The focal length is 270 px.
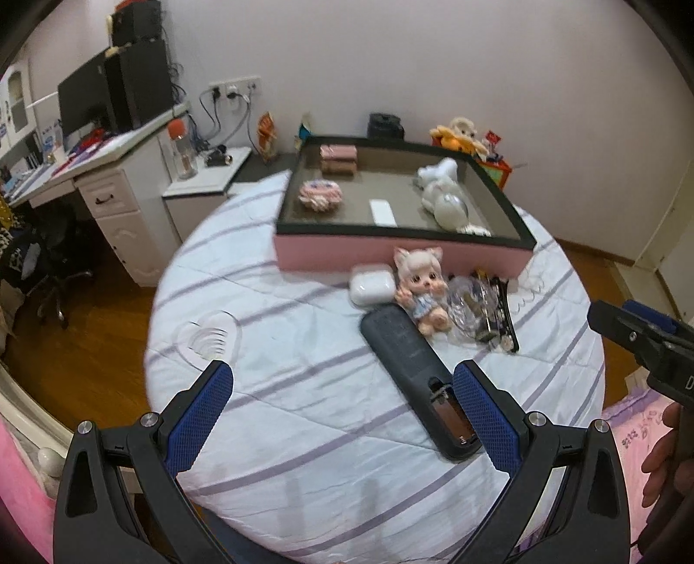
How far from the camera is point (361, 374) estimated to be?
0.204 m

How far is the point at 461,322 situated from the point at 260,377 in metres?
0.180

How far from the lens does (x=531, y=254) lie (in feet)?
0.806

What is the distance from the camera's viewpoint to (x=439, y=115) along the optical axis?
3.143 feet

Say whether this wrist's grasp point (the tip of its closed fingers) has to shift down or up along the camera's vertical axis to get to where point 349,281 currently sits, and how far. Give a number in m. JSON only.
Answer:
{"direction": "up", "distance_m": 0.038}

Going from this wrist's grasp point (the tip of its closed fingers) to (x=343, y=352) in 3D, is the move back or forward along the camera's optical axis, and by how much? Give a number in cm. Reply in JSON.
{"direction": "forward", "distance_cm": 8.5}

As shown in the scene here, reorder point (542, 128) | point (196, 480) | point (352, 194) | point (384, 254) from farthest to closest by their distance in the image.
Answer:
point (542, 128) → point (352, 194) → point (384, 254) → point (196, 480)

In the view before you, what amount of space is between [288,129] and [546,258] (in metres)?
1.130

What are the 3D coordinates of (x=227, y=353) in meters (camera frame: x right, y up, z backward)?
(-0.095, -0.058, -0.207)

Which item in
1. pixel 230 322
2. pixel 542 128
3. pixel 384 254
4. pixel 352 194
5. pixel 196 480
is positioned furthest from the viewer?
pixel 542 128

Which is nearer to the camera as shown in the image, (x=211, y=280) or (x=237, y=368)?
(x=237, y=368)

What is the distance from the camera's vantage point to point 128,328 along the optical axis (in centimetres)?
96.5

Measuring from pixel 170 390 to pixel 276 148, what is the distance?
1.137 meters

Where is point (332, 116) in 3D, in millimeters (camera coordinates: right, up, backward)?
(-34, 736, -1001)

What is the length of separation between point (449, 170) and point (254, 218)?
27.4 centimetres

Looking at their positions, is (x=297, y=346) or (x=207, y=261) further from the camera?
(x=207, y=261)

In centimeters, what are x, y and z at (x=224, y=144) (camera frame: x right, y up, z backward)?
(-56.2, 68.4, -108.1)

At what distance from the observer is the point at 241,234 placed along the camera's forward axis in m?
0.299

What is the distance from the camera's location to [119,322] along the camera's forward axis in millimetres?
975

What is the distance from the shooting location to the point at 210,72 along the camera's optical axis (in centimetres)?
78.9

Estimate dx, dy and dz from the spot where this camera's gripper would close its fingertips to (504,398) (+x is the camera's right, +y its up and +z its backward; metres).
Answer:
(0.057, -0.005, 0.057)

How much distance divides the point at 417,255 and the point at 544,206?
5.375 feet

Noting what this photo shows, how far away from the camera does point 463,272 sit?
269mm

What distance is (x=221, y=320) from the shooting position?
0.225 m

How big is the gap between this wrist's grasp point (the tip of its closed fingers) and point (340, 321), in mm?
103

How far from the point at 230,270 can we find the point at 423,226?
0.234m

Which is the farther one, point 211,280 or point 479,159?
point 479,159
